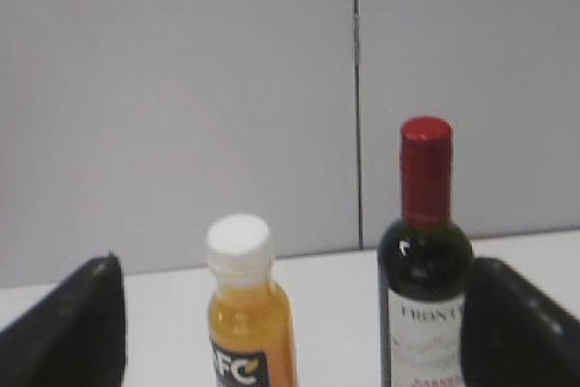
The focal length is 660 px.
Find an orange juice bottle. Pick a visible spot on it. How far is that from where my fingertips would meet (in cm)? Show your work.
Where the fingertips would meet: pixel (291, 310), depth ≈ 12.0 cm
Orange juice bottle: pixel (254, 345), depth ≈ 37.7 cm
Forward = object depth - fingertip depth = 37.7 - 12.0 = 25.7 cm
Right of the fingertips ≈ -1.7 cm
Down from the fingertips ≈ 8.9 cm
Straight-line distance = sqrt(forward^2 + right^2 + down^2) = sqrt(25.7^2 + (-1.7)^2 + 8.9^2) = 27.3 cm
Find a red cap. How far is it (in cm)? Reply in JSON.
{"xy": [426, 171], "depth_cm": 35.6}
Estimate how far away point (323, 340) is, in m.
0.566
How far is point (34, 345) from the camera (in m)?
0.087
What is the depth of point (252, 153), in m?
0.615
